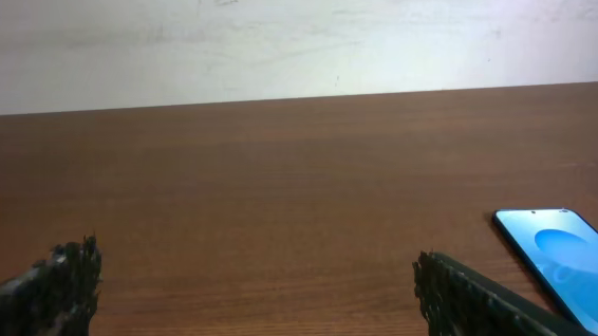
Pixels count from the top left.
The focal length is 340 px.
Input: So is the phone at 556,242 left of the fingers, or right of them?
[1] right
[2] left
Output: 1
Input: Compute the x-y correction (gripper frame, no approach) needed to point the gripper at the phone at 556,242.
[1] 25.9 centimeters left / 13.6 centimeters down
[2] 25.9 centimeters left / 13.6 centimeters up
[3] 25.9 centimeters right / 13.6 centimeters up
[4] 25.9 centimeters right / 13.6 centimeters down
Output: 4
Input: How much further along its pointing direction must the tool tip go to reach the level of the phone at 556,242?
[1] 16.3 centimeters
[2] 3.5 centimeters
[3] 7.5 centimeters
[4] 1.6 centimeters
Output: 1
